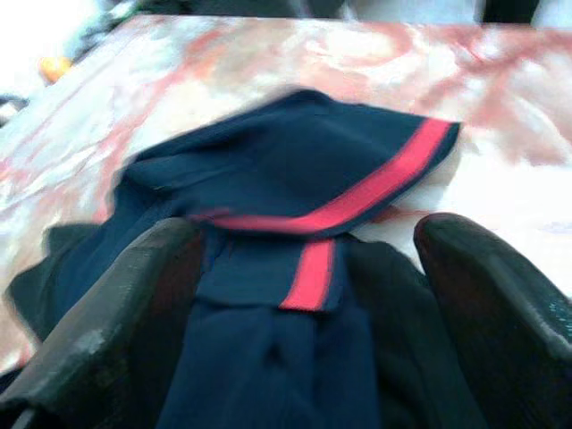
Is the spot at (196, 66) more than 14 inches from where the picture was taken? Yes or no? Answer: Yes.
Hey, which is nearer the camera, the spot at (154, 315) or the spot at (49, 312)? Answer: The spot at (154, 315).
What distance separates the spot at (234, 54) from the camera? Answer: 16.0 inches.
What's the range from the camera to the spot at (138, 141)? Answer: 14.9 inches.
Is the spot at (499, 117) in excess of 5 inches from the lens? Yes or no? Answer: Yes.
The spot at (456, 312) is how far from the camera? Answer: 3.3 inches.
